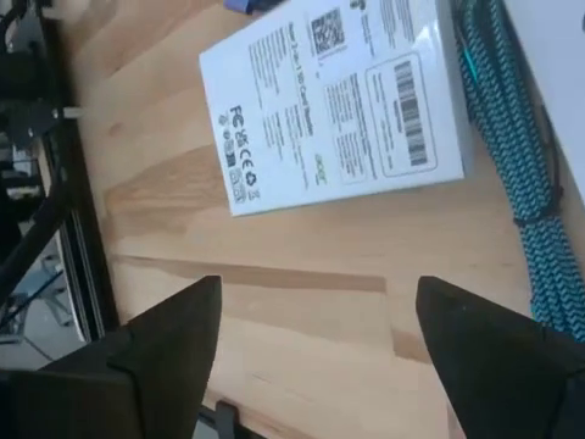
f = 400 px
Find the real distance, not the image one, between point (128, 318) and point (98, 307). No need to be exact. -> About 4 cm, straight-line.
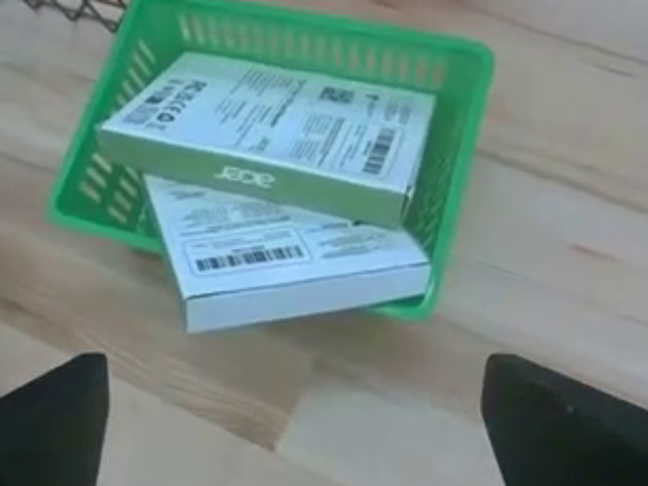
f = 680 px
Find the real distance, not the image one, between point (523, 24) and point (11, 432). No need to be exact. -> About 32 cm, straight-line.
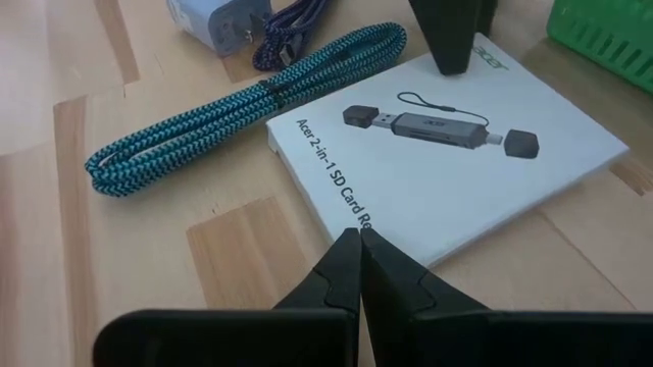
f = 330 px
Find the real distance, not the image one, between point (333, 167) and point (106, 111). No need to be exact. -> About 11 cm, straight-line.
